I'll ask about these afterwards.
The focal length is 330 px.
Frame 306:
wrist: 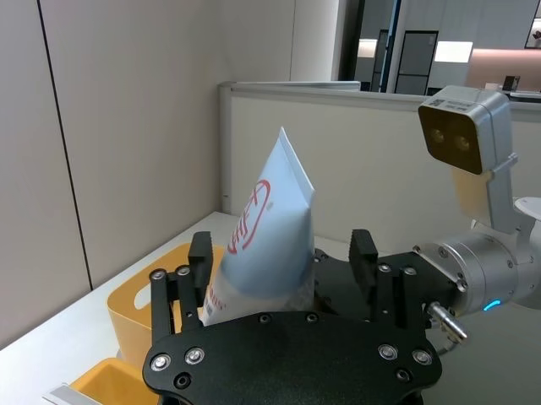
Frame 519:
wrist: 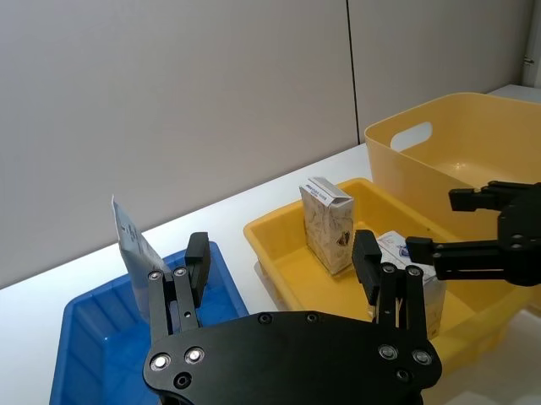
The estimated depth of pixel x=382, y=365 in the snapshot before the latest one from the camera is 113 millimetres.
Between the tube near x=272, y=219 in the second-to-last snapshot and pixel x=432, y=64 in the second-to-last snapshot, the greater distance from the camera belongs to pixel x=432, y=64 in the second-to-last snapshot.
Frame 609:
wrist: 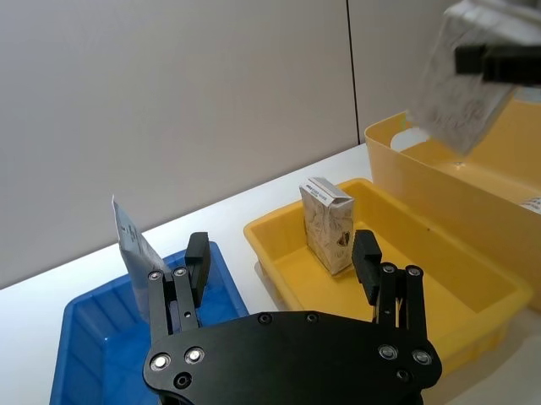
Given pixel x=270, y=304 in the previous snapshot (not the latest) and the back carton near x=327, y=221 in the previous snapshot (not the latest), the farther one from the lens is pixel x=270, y=304 in the previous snapshot (not the latest).
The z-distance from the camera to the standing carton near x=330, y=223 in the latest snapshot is 336 millimetres.
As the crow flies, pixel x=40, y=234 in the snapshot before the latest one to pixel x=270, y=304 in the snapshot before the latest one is 353 millimetres.
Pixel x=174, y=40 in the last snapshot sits 450 millimetres from the camera.
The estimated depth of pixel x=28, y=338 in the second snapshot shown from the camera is 402 millimetres.
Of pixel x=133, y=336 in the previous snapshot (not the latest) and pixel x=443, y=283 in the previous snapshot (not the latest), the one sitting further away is pixel x=133, y=336 in the previous snapshot (not the latest).
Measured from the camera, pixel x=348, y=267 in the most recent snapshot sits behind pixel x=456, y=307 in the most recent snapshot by 77 millimetres.
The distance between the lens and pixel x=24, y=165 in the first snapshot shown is 453 millimetres.
